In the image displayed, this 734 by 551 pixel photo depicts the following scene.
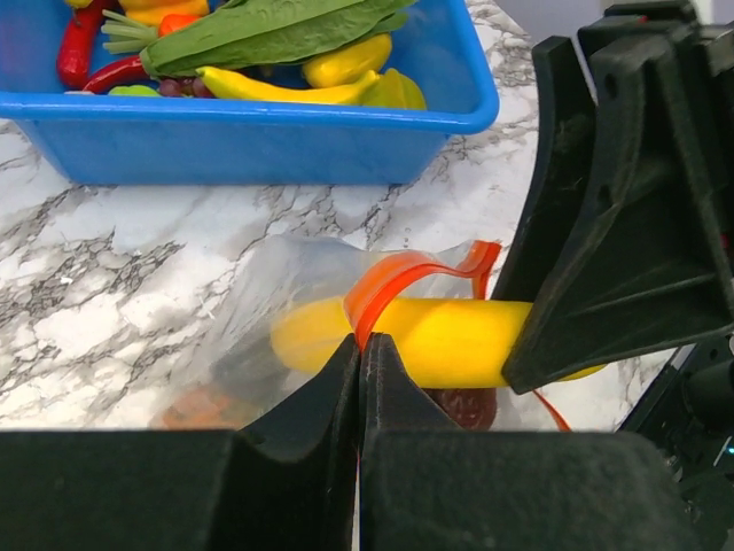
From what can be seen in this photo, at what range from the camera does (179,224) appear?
17.36 inches

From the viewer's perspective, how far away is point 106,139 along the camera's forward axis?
1.213 feet

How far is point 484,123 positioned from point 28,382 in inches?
15.61

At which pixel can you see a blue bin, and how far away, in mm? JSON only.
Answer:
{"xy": [220, 148], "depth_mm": 400}

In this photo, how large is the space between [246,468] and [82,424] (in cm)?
38.3

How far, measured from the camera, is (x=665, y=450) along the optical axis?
1.455ft

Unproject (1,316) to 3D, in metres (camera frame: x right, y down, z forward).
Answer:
(-0.270, 0.030, 0.377)

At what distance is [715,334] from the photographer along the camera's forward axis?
0.163m

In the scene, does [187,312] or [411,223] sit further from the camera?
[411,223]

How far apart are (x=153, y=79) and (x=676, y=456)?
60.5 cm

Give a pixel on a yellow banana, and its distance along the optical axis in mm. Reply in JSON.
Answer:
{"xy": [438, 340], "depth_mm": 182}

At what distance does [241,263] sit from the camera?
1.437ft

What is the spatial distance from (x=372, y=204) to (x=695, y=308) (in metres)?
0.357

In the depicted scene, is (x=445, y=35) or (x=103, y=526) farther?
(x=445, y=35)

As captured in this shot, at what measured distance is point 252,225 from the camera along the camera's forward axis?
1.497 ft

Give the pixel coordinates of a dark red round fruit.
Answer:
(465,406)

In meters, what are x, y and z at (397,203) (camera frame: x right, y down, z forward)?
(0.031, -0.073, 0.505)

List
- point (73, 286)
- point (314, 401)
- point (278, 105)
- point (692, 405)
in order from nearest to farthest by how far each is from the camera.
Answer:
point (314, 401), point (278, 105), point (73, 286), point (692, 405)

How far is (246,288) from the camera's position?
0.416 metres

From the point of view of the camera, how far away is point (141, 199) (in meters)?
0.443
